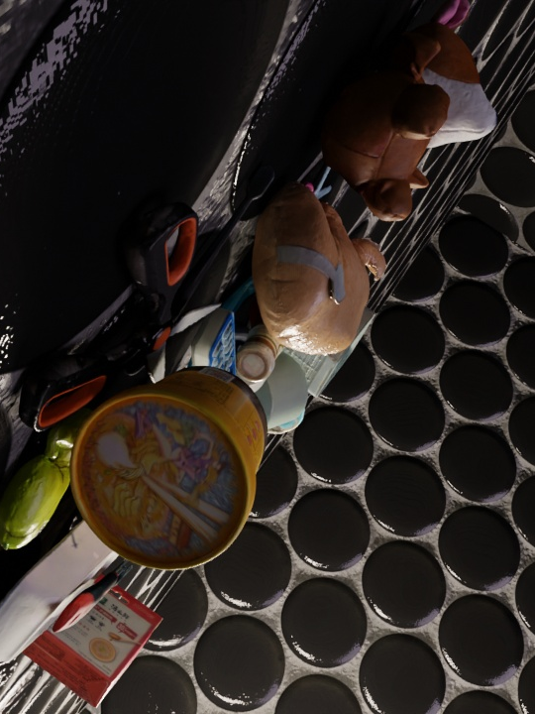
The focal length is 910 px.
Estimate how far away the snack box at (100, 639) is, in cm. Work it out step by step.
Opposite edges: (126, 591), (58, 681)
Physical size parallel to the image plane ≈ 11.9 cm
Size in the image = √((126 - 58)² + (681 - 591)²) = 113 px
Distance = focal length · physical size / size in the image = 910 · 11.9 / 113 = 95.8 cm
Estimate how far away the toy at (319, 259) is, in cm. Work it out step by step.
Opposite edges: (302, 184), (303, 353)
Physical size parallel to the image plane ≈ 15.1 cm
Size in the image = √((303 - 302)² + (353 - 184)²) = 169 px
Distance = focal length · physical size / size in the image = 910 · 15.1 / 169 = 81.3 cm
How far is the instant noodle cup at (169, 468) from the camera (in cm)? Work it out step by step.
Opposite edges: (178, 371), (178, 570)
Physical size parallel to the image plane ≈ 13.4 cm
Size in the image = 570 - 371 = 199 px
Distance = focal length · physical size / size in the image = 910 · 13.4 / 199 = 61.3 cm
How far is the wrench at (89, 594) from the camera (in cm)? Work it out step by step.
Opposite edges: (53, 632), (128, 561)
Physical size parallel to the image plane ≈ 9.1 cm
Size in the image = √((128 - 53)² + (632 - 561)²) = 103 px
Distance = focal length · physical size / size in the image = 910 · 9.1 / 103 = 80.4 cm
